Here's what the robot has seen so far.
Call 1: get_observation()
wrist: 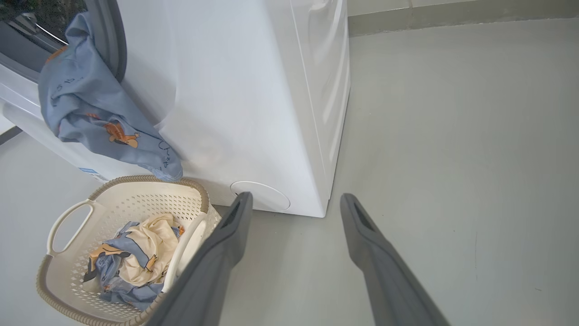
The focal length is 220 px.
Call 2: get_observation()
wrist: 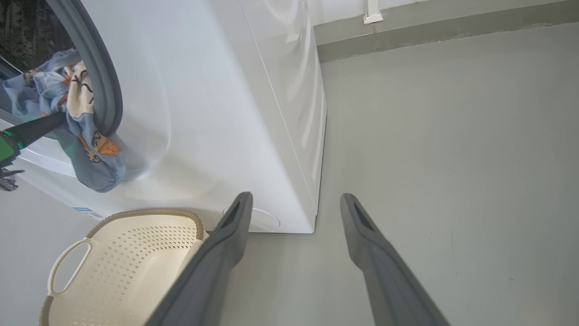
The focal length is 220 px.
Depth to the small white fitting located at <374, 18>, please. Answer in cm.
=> 81.0 cm
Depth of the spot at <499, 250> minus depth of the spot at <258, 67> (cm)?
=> 11.3 cm
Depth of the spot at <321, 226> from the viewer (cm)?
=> 45.0 cm
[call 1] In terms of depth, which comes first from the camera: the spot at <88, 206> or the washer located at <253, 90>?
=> The washer located at <253, 90>
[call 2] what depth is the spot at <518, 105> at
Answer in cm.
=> 49.0 cm
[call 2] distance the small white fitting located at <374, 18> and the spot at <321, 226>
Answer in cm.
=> 79.0 cm
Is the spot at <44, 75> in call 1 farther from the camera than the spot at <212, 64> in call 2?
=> Yes
